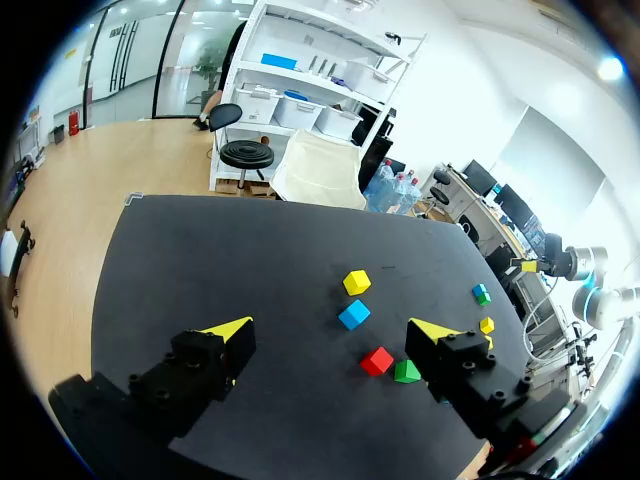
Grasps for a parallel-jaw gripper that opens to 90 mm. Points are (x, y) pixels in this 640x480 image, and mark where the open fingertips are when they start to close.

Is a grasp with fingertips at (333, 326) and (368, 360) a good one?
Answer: No

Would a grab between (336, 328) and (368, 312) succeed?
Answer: Yes

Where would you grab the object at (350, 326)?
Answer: [[340, 305], [362, 329]]

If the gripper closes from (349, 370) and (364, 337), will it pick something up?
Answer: No

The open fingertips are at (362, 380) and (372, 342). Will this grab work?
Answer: Yes

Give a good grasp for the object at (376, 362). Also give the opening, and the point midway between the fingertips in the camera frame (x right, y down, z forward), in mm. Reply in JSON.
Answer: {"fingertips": [[365, 380], [377, 346]], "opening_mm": 61, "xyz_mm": [62, 173, 269]}

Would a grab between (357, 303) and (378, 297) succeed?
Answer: No

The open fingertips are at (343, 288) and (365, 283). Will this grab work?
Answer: Yes

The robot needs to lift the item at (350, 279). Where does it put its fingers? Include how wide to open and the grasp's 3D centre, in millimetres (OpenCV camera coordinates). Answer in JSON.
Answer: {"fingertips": [[347, 273], [363, 298]], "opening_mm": 55, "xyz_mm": [44, 71, 358]}

